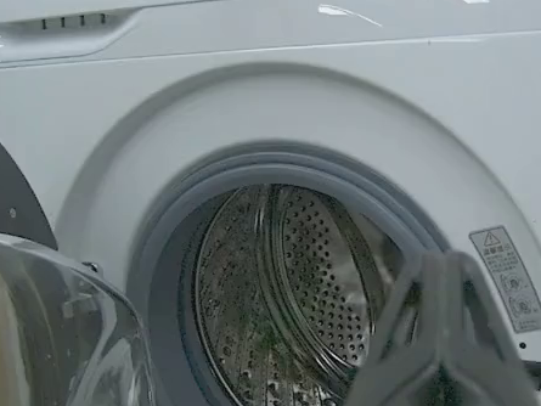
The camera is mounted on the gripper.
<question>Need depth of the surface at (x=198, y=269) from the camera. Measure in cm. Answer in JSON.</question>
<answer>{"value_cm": 61.1}</answer>
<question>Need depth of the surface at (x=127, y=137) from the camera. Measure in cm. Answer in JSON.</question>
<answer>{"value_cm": 56.9}</answer>
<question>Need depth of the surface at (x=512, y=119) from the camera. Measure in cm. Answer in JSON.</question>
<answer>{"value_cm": 37.3}</answer>
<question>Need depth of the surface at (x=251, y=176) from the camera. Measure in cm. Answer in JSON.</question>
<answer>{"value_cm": 50.5}</answer>
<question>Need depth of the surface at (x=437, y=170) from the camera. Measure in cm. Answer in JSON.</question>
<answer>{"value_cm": 41.9}</answer>
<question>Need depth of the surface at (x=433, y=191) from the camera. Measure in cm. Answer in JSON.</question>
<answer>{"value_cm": 42.4}</answer>
